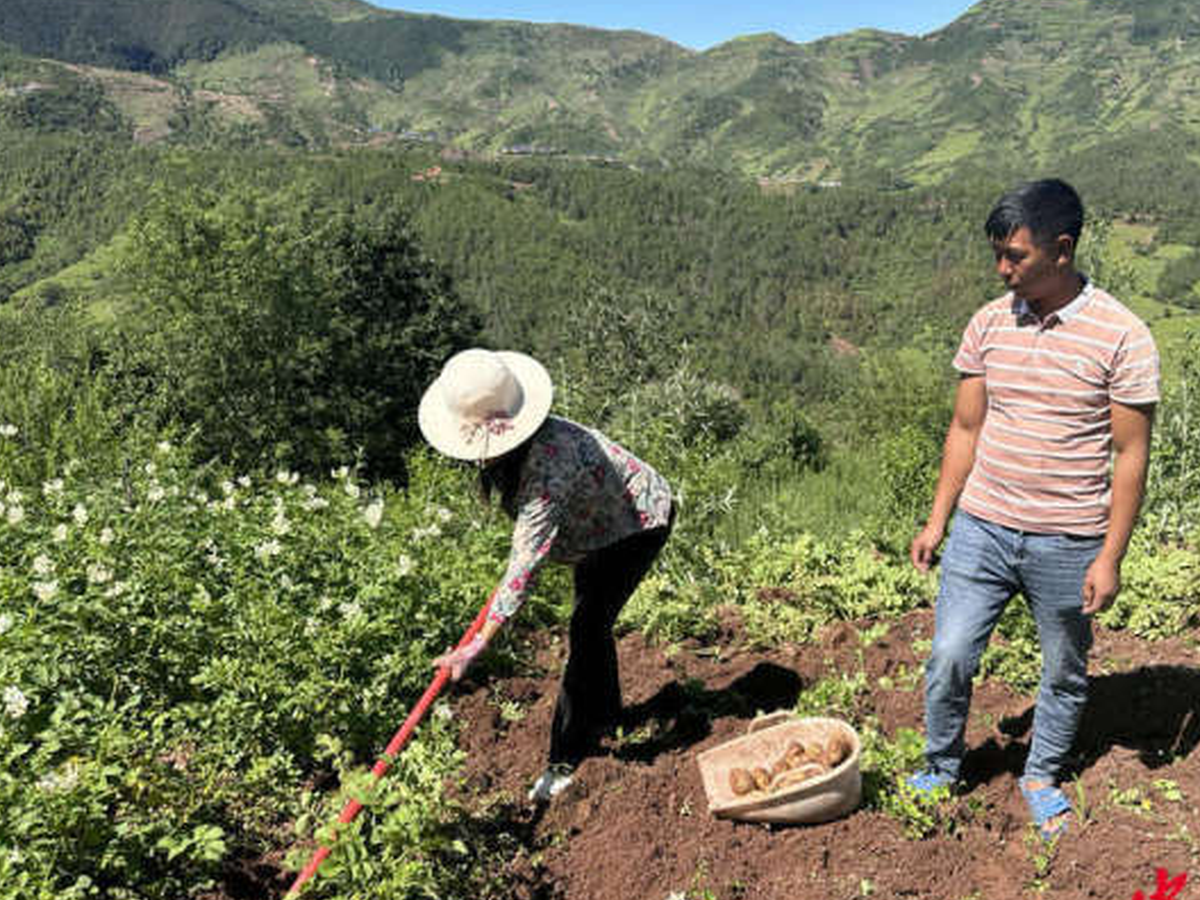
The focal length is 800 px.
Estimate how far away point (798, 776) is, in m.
3.117
